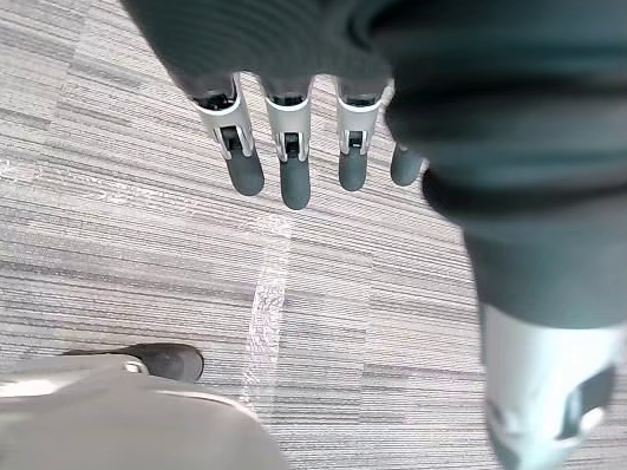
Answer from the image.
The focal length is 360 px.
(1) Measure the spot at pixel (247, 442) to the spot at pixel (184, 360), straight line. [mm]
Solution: About 340 millimetres, straight-line.
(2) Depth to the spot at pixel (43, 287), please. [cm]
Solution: Close to 46.9 centimetres.
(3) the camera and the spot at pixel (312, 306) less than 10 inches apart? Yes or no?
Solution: No.
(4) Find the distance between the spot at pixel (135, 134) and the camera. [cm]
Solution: About 54.0 centimetres.
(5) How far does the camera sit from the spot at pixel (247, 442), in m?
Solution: 0.196 metres from the camera.
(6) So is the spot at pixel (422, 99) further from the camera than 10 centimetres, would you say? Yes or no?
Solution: No.
